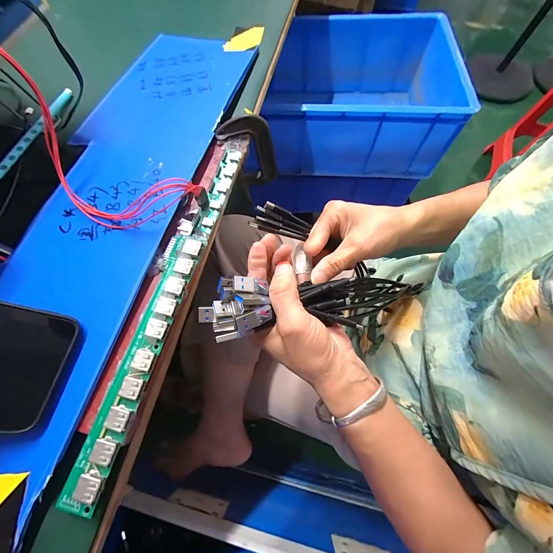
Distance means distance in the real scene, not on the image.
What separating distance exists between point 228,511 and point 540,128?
5.944ft

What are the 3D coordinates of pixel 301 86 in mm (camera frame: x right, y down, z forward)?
(72, -548, 749)

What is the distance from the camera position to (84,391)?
187 mm

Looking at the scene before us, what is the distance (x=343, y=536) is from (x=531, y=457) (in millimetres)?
391

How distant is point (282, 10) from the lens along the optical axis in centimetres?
57.2

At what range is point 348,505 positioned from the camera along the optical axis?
1.731ft

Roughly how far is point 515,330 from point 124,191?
1.057 feet

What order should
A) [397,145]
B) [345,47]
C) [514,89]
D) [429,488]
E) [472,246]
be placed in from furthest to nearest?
[514,89], [345,47], [397,145], [472,246], [429,488]

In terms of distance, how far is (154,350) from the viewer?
0.198m

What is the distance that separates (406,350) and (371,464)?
0.502 ft

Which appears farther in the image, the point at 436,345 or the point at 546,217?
the point at 436,345

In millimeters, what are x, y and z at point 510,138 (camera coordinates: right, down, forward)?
(998, -589, 1106)

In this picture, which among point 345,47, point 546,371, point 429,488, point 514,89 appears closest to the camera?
point 546,371

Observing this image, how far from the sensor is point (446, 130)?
0.513 metres

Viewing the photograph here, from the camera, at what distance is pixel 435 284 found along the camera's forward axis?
0.838ft

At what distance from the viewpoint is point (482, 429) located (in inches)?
7.16

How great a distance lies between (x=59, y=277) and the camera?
0.215 metres

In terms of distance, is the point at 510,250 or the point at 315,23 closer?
the point at 510,250

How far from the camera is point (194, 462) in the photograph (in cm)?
44.7

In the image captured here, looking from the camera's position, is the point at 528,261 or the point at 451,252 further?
the point at 451,252

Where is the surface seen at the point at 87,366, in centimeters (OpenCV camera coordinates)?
(-13.9, 6.6, 19.0)

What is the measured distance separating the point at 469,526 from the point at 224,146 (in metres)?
0.380

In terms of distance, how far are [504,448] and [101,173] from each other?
39.1 centimetres
